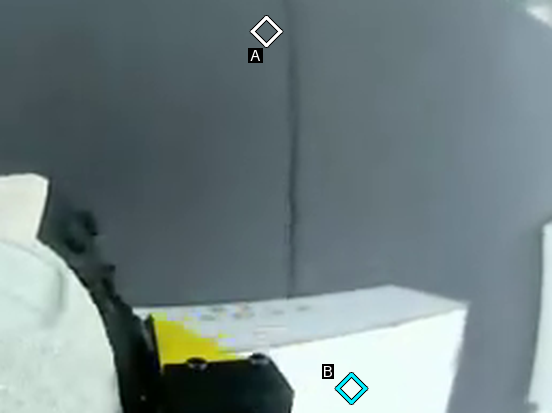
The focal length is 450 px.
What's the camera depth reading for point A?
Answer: 0.385 metres
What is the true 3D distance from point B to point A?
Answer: 0.304 metres
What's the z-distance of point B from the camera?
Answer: 0.326 metres
